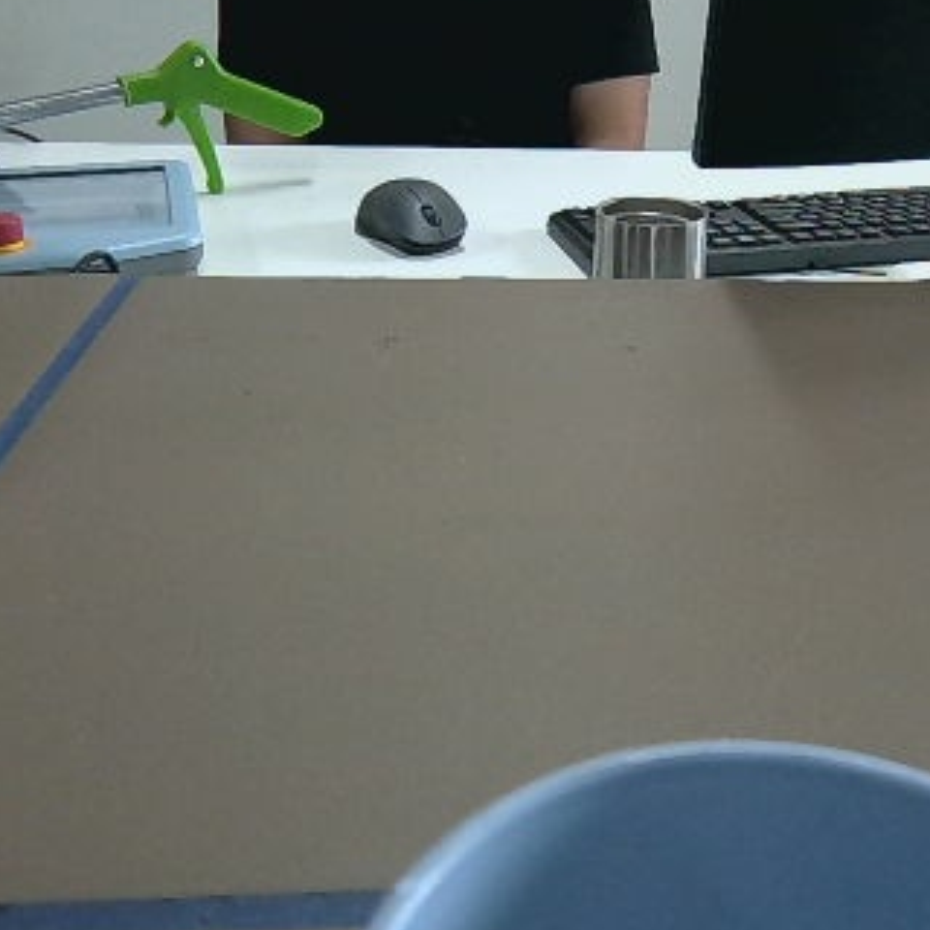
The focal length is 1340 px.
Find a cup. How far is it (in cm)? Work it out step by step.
Location: (649, 239)
Edges: (594, 238), (704, 238)
Span in the image = 704 - 594 = 110 px
Physical span: about 5.7 cm
Depth = focal length * physical span / span in the image = 1340 * 5.7 / 110 = 69.4 cm
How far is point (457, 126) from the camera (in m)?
1.46
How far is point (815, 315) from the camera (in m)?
0.61
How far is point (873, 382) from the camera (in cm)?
54.0
